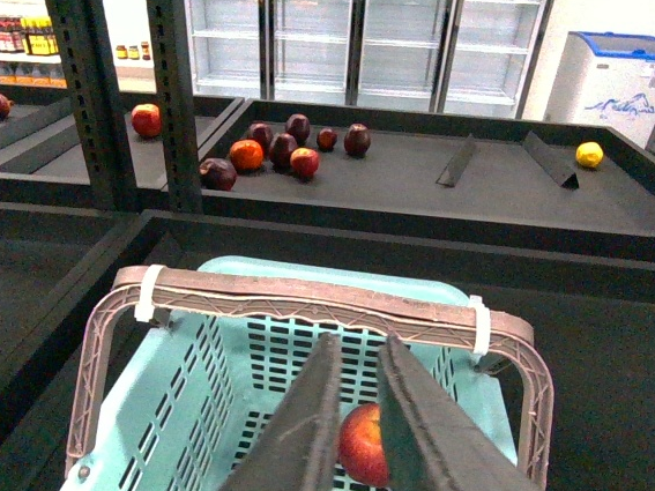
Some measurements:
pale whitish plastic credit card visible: false
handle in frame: true
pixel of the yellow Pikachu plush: not found
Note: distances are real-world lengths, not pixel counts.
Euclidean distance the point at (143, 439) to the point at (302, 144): 114.3 cm
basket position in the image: (166, 428)
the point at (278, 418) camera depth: 7.5 cm
